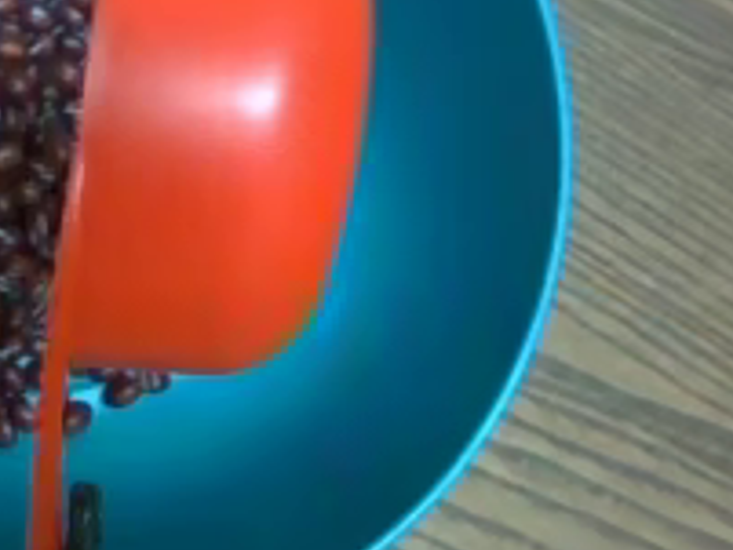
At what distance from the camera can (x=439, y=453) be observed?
207 mm

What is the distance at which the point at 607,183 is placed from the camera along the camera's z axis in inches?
13.23

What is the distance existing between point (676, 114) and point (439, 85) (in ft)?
0.427

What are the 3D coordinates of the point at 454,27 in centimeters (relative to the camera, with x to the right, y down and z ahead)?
(1.5, -4.6, 22.6)

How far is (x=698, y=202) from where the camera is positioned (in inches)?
13.62

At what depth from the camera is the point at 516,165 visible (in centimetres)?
21.9

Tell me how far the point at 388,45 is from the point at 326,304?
0.180 ft

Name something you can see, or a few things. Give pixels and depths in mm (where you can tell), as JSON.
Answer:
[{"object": "orange-red scoop", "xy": [213, 111]}, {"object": "blue bowl", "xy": [395, 460], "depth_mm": 213}]

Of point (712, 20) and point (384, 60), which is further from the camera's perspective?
point (712, 20)

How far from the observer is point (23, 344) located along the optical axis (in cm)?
23.4

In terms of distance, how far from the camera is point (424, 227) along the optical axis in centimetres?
23.9

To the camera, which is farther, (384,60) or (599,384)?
(599,384)

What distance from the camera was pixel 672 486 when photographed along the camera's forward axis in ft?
1.115

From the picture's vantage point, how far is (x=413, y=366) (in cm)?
22.7

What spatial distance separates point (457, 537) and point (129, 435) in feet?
0.349

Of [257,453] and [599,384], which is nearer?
[257,453]

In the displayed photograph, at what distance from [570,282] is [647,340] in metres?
0.026

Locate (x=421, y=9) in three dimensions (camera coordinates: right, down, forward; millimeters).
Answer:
(9, -50, 231)
